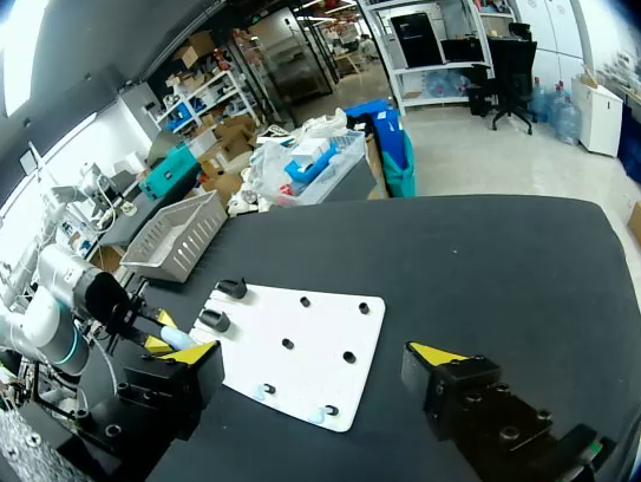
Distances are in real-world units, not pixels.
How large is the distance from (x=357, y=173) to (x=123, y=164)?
442.6cm

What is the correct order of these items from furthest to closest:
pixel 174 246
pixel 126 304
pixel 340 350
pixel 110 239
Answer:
pixel 110 239, pixel 174 246, pixel 126 304, pixel 340 350

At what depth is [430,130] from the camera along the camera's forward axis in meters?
2.145

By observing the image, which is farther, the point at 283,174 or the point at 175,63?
the point at 175,63

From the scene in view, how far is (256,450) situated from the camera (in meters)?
0.201

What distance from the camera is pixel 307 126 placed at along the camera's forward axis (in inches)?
43.73

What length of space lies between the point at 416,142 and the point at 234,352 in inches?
90.20

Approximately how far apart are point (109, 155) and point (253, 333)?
15.992 feet

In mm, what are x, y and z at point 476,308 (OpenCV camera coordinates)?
(173, 73, 229)

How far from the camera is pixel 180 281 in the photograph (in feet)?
1.613

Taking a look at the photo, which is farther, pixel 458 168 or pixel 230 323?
pixel 458 168

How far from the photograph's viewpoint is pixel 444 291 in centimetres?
26.2

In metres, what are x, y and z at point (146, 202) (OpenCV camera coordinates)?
(-1.184, -0.281, 1.396)

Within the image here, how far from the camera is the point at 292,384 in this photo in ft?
0.804

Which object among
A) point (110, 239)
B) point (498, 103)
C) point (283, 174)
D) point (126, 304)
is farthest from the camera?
point (498, 103)

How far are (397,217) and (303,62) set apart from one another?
526.5 centimetres

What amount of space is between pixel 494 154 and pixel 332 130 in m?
1.453

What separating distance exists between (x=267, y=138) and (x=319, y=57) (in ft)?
14.354

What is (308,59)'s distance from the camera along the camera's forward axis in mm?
4114

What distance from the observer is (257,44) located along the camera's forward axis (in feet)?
9.146

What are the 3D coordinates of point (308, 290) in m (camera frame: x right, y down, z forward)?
(-0.016, 0.069, 0.344)

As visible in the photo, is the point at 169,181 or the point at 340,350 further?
the point at 169,181

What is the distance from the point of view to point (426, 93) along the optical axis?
2425 millimetres
